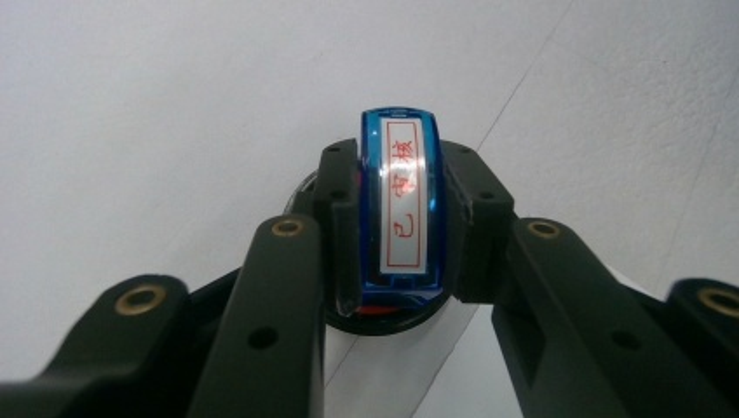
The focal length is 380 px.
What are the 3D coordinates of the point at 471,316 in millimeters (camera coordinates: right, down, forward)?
(39, 41, 145)

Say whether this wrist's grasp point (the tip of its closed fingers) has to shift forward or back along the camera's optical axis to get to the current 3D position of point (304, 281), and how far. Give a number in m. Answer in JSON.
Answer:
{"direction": "back", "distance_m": 0.043}

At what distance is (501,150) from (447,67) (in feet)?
0.16

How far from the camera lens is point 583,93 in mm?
186

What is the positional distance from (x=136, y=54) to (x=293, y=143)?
0.284 ft

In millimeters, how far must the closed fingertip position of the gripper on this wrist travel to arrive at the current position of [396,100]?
83

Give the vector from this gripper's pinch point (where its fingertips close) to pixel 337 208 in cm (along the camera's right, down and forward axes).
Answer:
(-1.2, 0.4, -2.7)

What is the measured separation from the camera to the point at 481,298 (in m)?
0.09

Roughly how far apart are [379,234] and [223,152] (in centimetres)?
10.0

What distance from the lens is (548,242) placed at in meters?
0.07

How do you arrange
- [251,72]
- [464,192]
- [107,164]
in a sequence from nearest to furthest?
[464,192], [107,164], [251,72]

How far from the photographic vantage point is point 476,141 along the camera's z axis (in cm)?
17.1

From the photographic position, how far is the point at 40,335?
0.13 metres

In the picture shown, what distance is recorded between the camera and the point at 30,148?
6.06 inches

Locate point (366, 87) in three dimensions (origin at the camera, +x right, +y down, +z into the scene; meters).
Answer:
(-0.001, -0.057, 0.177)

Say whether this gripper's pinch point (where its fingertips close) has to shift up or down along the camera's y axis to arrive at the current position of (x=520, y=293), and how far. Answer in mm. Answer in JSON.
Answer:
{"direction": "down", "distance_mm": 22}

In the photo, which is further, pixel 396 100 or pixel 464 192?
pixel 396 100

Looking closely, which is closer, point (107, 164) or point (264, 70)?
point (107, 164)

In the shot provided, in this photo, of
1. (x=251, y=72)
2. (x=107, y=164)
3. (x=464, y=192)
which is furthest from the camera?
(x=251, y=72)

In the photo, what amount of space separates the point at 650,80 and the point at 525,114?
74 millimetres

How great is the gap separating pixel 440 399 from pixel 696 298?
0.09 metres

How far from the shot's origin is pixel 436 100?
6.98 inches

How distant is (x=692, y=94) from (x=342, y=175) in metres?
0.20

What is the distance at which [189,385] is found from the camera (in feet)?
0.20

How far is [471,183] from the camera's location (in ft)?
0.29

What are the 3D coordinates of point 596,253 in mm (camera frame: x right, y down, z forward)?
(96, 19, 158)

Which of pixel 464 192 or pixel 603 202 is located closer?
pixel 464 192
